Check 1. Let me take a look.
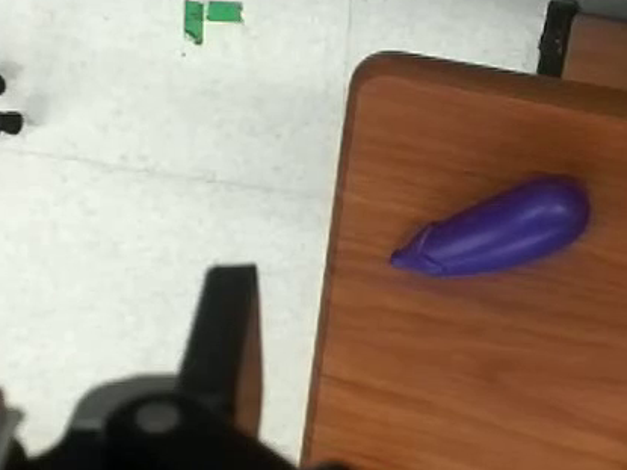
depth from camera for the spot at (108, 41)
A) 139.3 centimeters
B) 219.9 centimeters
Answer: A
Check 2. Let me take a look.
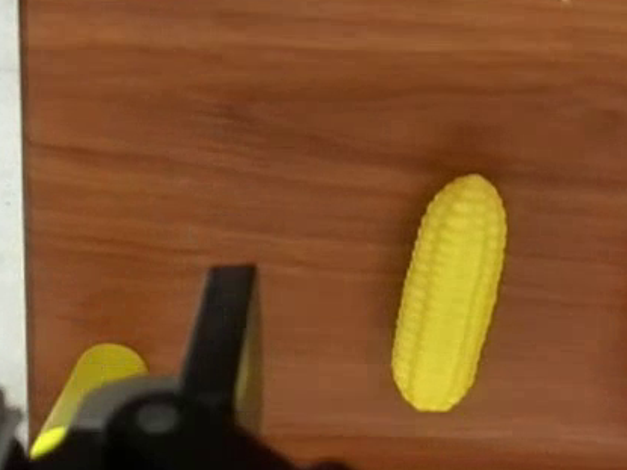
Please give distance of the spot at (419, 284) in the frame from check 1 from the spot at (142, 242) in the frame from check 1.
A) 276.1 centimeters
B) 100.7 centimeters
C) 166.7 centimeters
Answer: B
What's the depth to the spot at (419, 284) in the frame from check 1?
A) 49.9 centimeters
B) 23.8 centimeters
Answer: A
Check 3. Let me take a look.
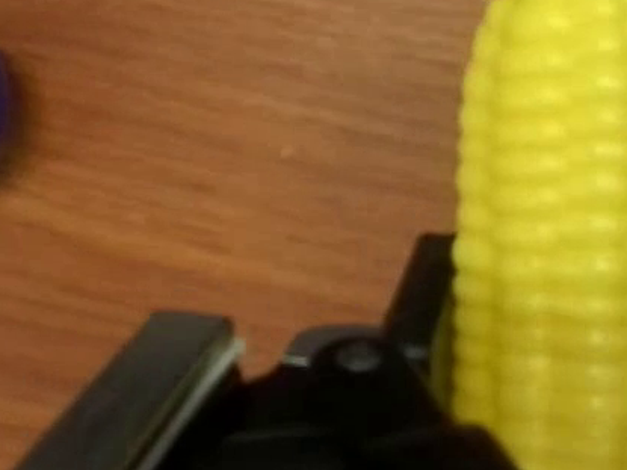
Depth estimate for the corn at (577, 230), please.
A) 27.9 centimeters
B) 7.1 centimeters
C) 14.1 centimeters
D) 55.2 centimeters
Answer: C
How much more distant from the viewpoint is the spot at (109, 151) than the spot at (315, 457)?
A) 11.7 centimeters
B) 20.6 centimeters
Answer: A
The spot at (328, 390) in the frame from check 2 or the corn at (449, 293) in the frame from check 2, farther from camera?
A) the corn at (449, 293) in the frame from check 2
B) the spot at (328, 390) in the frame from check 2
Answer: B
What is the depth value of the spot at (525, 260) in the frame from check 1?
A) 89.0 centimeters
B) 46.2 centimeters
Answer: B
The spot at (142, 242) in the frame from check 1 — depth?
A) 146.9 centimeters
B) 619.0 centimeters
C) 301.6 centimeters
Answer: A
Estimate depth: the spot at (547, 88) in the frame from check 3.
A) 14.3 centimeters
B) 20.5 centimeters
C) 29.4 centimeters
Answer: A
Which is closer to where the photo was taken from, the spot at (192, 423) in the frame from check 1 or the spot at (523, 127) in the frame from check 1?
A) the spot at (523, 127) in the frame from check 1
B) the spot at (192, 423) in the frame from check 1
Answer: B
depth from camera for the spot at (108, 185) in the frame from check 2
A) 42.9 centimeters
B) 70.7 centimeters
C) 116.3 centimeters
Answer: A
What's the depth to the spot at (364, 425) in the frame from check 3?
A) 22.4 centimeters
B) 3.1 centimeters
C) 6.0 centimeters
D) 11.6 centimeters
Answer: D
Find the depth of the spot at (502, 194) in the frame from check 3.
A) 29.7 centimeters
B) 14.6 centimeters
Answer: B
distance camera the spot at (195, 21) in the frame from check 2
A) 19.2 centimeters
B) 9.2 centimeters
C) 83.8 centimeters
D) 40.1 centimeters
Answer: D
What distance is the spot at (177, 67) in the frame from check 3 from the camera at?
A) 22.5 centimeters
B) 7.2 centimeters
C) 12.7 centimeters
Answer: A
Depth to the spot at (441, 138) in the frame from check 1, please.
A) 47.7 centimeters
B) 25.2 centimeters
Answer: A
